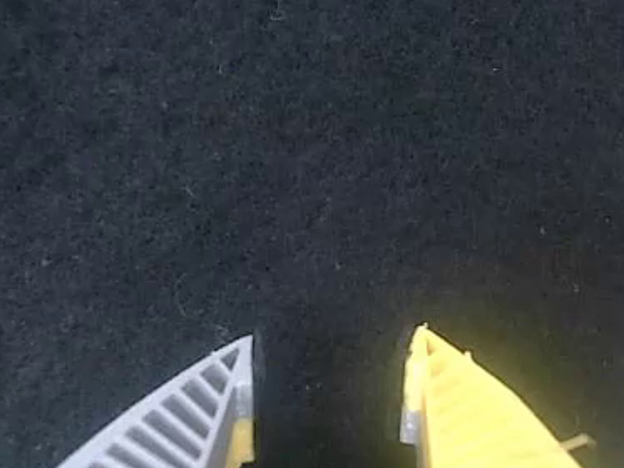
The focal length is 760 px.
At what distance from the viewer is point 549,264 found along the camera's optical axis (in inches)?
6.35

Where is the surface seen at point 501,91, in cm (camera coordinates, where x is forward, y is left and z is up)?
(16.6, -4.1, 3.1)

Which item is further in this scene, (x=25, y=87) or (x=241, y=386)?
(x=25, y=87)

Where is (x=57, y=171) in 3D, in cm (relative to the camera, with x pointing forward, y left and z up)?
(15.1, 4.9, 1.2)

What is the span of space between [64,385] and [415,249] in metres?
0.074

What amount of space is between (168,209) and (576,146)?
89mm

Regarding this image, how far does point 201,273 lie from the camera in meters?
0.151

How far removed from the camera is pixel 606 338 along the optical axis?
0.161 metres

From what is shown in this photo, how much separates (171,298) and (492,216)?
0.227ft

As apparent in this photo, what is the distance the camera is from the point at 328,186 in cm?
15.8

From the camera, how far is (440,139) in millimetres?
163

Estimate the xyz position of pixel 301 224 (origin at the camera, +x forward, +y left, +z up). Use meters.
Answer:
(0.156, 0.002, 0.002)

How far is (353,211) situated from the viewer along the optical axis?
0.517ft

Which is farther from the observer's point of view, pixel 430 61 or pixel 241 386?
pixel 430 61

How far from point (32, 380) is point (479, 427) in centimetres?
8.4

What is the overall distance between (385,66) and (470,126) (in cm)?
2.3

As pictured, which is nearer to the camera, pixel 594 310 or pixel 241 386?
pixel 241 386

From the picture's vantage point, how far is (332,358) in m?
0.152

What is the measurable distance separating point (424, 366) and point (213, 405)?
1.41 inches

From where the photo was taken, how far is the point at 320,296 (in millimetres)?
154

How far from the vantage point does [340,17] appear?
0.164m
